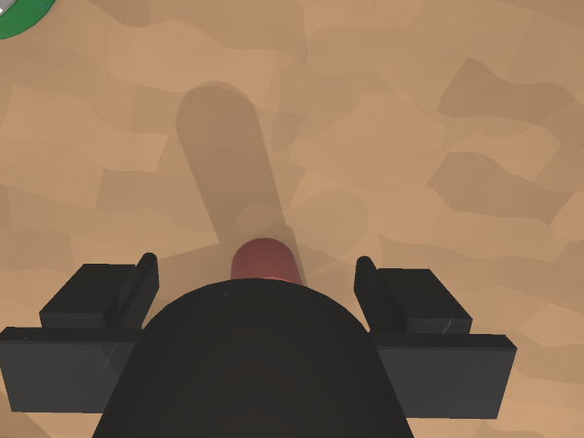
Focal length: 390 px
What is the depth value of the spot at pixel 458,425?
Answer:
About 27.0 centimetres from the camera.
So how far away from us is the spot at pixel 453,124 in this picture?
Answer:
20.5 centimetres, roughly.
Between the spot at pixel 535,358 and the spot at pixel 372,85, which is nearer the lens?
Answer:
Going with the spot at pixel 372,85.
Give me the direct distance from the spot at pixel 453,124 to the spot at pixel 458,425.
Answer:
Around 19.6 centimetres, point to point.
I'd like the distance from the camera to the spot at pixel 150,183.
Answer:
I'd estimate 19.5 centimetres.
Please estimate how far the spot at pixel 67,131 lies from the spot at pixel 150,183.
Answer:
About 4.5 centimetres.
